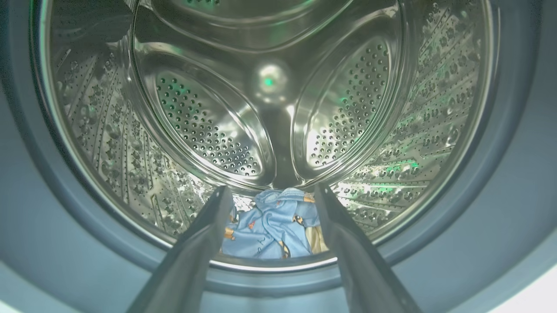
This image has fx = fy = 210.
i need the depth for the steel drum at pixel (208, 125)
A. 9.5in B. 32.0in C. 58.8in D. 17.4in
D
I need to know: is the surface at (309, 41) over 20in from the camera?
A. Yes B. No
B
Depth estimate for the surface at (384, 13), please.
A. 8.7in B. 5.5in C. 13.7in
C
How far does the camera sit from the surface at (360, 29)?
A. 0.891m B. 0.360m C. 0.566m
B
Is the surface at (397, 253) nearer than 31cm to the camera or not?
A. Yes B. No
A
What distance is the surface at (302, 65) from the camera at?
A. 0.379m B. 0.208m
A
